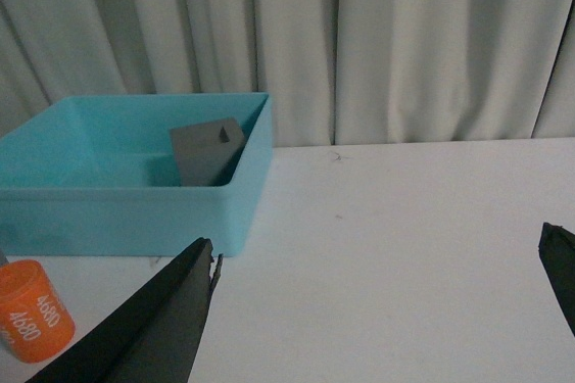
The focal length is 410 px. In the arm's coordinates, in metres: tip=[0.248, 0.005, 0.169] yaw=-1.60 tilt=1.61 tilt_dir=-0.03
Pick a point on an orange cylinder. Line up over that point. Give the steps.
Orange cylinder: pixel (37, 326)
Where the gripper would land: below the image
Gap right in the image ≈ -0.257 m
Gap up in the image ≈ 0.149 m
Image right, in the arm's axes = (cos(yaw), sin(yaw)) = (cos(-1.60), sin(-1.60)) = (-0.029, -1.000)
Image up, in the arm's axes = (-sin(yaw), cos(yaw)) = (1.000, -0.029)
Move = gap right × image right + gap up × image up = -0.257 × (-0.029, -1.000) + 0.149 × (1.000, -0.029) = (0.156, 0.253) m
Goal = tip + move = (0.248, 0.005) + (0.156, 0.253) = (0.404, 0.258) m
Distance to move = √(0.156² + 0.253²) = 0.297 m
Lined up already (within 0.02 m)? 0.297 ≥ 0.02, so no
